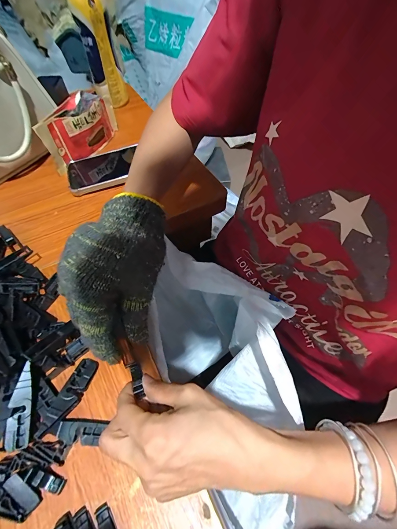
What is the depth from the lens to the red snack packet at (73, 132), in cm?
43.1
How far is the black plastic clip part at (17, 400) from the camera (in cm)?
20.8
